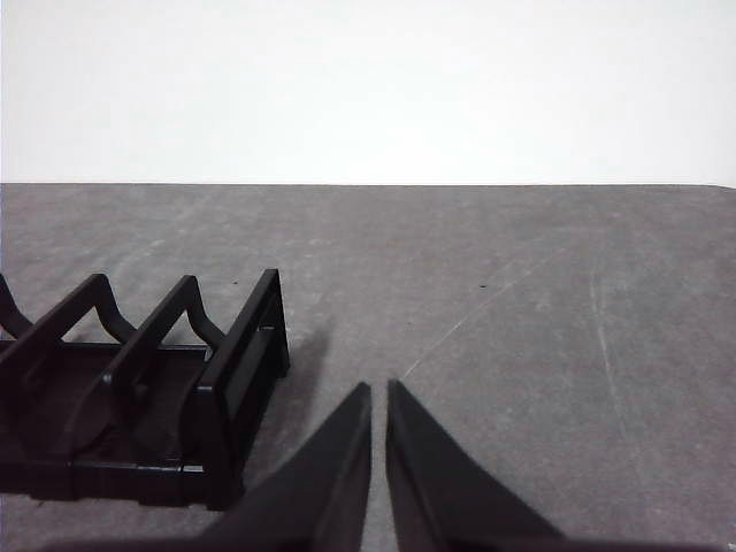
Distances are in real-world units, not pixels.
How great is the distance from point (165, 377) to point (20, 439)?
98 millimetres

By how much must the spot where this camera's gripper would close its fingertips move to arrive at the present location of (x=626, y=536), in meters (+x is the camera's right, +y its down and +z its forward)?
(0.117, 0.094, 0.123)

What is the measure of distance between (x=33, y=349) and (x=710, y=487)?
357 mm

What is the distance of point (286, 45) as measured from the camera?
0.661m

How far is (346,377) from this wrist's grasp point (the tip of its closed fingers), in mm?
235

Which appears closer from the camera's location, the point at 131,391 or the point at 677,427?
the point at 131,391

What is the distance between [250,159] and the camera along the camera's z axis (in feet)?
2.405

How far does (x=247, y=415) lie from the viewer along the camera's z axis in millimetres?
289

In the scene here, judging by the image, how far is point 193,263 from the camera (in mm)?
515

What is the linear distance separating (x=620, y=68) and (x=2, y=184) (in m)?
0.869

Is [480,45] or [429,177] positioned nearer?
[480,45]

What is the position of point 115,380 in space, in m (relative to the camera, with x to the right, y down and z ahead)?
(-0.121, 0.049, 0.241)

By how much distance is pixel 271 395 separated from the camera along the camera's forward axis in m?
0.339

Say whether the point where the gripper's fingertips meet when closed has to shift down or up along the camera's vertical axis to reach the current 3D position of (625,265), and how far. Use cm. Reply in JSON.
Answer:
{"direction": "up", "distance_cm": 3.8}

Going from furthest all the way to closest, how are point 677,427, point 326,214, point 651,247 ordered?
point 326,214 > point 651,247 > point 677,427

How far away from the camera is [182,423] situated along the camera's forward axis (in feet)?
0.918

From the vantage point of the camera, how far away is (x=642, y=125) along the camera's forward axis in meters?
0.682

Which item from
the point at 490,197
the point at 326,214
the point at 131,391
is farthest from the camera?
the point at 490,197

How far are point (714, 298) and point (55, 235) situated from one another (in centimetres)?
66.7

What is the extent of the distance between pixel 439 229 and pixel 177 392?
0.345m

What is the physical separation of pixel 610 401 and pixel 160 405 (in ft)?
0.923

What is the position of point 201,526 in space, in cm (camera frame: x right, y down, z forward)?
(-8.6, 12.4, 25.6)

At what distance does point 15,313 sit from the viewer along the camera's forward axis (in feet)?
1.141

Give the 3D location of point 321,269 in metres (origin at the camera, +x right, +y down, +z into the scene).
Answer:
(-0.054, -0.005, 0.500)

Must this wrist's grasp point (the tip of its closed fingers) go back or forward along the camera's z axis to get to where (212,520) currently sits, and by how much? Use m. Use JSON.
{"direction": "forward", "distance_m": 0.136}

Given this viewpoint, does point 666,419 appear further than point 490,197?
No

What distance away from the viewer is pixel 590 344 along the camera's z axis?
383 millimetres
